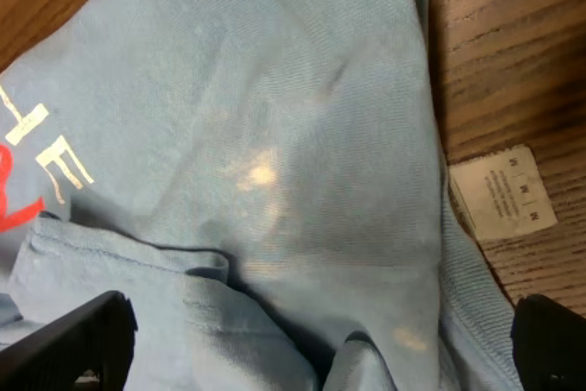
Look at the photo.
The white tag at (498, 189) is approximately 2.4 centimetres in width.
